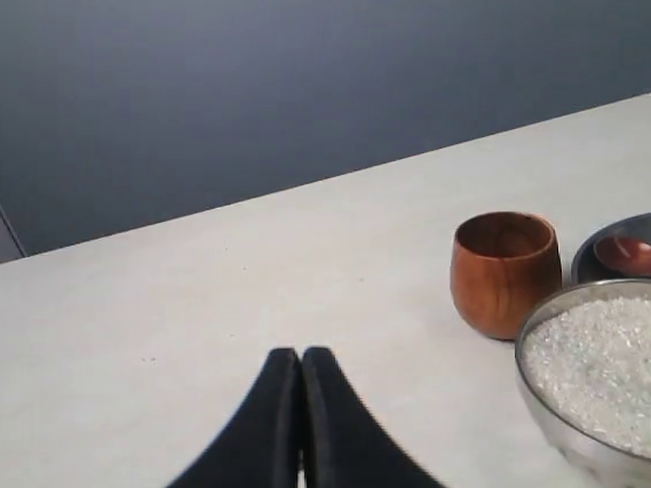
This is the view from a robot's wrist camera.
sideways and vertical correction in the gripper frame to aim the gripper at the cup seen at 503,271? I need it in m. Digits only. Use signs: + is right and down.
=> 0.136, 0.077
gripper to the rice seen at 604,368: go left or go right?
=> right
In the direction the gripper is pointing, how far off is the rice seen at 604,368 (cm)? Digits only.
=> 16.4
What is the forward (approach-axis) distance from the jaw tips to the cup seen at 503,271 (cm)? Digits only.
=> 24.0
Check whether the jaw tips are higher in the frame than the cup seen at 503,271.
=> no
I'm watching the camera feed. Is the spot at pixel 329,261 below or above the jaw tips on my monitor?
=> above
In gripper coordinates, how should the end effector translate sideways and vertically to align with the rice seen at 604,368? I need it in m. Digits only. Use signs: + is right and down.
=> 0.167, 0.101
